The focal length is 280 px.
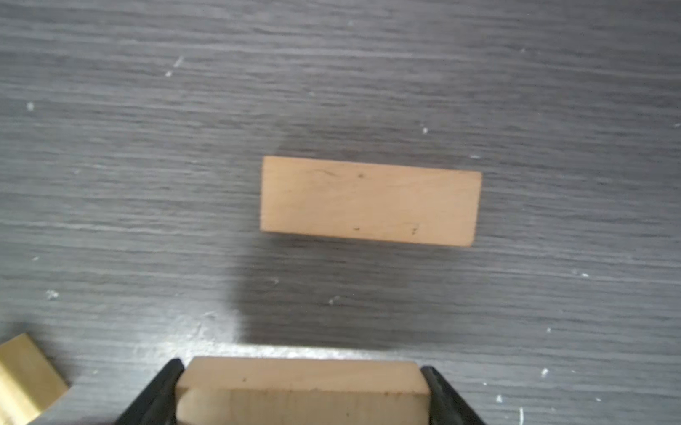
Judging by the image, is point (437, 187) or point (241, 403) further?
point (437, 187)

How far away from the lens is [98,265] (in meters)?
0.109

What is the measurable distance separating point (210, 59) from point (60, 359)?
135mm

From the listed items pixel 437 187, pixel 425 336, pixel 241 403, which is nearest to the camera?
pixel 241 403

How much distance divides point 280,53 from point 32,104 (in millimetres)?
97

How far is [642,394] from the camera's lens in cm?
12.4

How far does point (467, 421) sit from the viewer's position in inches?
2.75

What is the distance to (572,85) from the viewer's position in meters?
0.109

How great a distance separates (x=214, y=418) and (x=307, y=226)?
0.058 meters

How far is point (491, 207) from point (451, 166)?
2.1 centimetres

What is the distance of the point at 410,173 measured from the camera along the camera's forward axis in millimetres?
96

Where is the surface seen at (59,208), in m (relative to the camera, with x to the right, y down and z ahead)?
(-0.113, -0.002, 0.105)

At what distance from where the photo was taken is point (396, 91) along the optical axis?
106mm

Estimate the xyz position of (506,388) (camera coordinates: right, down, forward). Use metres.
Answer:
(0.068, 0.068, 0.121)

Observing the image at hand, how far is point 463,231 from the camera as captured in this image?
98mm

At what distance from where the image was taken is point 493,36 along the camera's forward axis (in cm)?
10.6

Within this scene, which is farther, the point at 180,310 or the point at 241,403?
the point at 180,310
